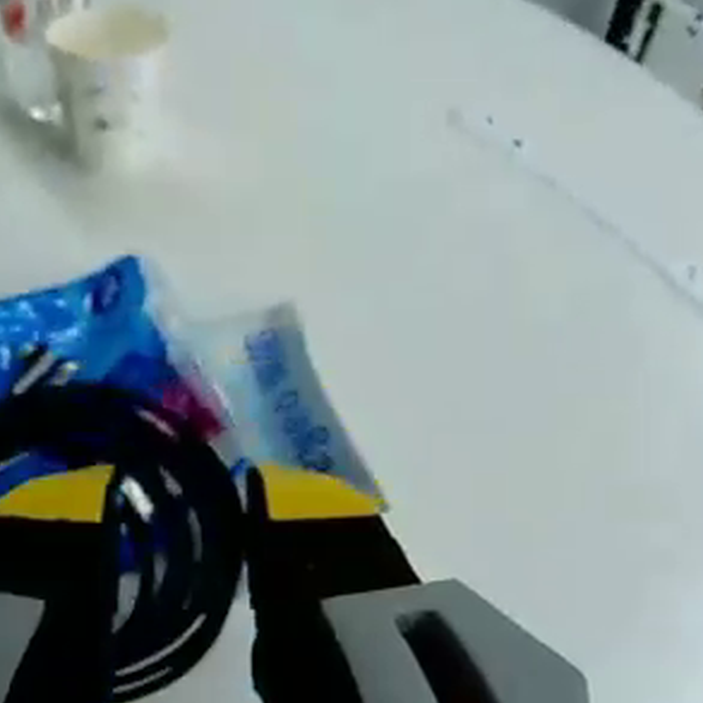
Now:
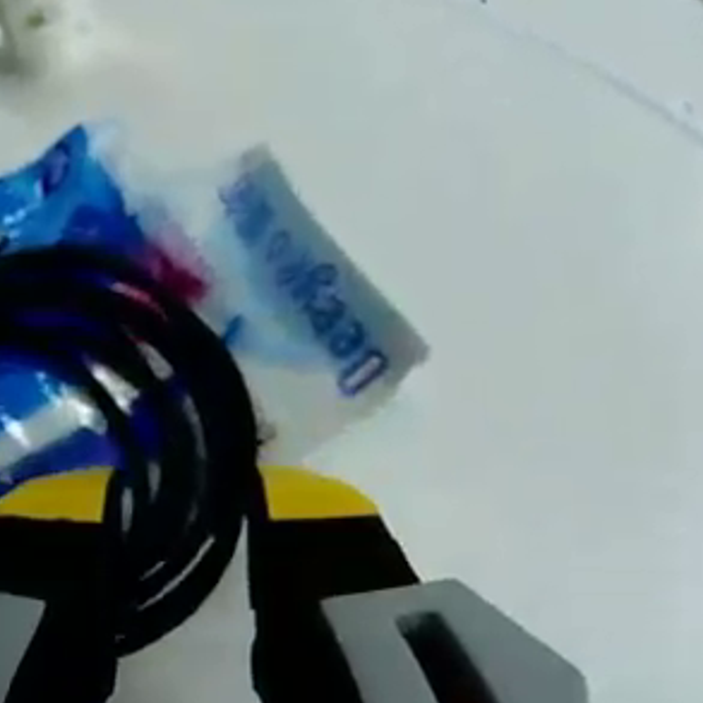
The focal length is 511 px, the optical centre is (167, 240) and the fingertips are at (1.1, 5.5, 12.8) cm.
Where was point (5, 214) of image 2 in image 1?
[57, 328]
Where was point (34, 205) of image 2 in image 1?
[83, 323]
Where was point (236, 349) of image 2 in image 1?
[239, 480]
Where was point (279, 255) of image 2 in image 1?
[287, 408]
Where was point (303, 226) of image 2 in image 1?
[310, 390]
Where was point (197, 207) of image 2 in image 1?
[225, 355]
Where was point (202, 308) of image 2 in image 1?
[217, 442]
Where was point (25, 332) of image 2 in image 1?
[68, 443]
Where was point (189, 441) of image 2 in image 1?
[190, 545]
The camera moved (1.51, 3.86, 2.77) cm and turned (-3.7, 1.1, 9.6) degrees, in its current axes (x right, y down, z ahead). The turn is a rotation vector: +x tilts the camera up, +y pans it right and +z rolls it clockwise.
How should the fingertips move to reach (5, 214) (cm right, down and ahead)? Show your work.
In image 1: (57, 328)
Lens distortion: small
Without the rotation = (57, 328) rotated by (3.7, -1.1, -9.6) degrees = (61, 313)
Shift in y = 313 − 214 = 99 px
Pixels from centre = 313 − 240 = 73 px
Depth = (focal length × move down − pixels from centre × move ahead) / shift = (511 × 3.86 − 73 × 2.77) / 99 = (1972.46 − 202.21) / 99 = 1770.25 / 99 = 17.9 cm
Right of the camera ≈ -5.9 cm
Down from the camera ≈ -1.0 cm
From the fingertips = (right, down, depth) − fingertips = (-5.9, -1.0, 17.9) − (1.1, 5.5, 12.8) = (-7.0, -6.5, 5.1) cm
Is that point where the fingertips would close? no
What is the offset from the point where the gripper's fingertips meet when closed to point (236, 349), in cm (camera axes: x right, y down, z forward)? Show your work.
In image 1: (239, 480)
Lens distortion: too large to triangulate
Estimated depth ≈ 14.6 cm
Right of the camera = (x − centre x) × depth / focal length = (236 − 167) × 14.6 / 511 = 2.0 cm
Down from the camera = (y − centre y) × depth / focal length = (349 − 240) × 14.6 / 511 = 3.1 cm
From the fingertips = (right, down, depth) − fingertips = (2.0, 3.1, 14.6) − (1.1, 5.5, 12.8) = (0.9, -2.4, 1.8) cm
Is that point where the fingertips would close? no
